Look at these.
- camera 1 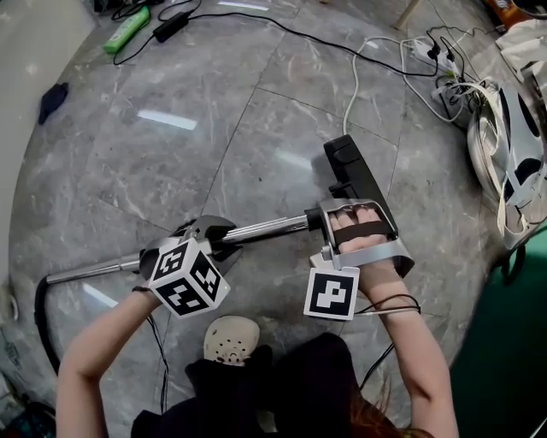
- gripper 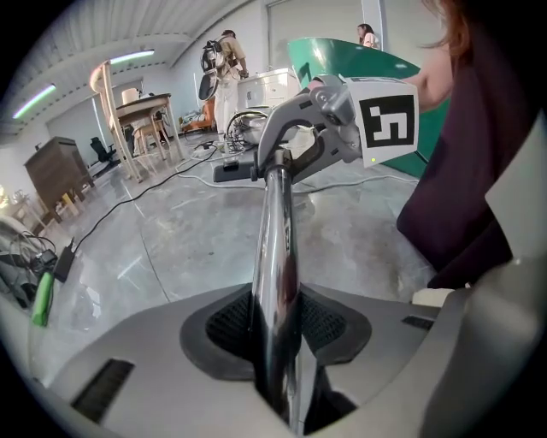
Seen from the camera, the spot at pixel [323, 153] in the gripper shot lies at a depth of 16.0 cm.
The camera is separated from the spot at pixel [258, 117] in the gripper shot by 54.4 cm.
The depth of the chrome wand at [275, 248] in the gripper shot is 9.4 cm.
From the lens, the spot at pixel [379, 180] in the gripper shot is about 42.3 cm away.
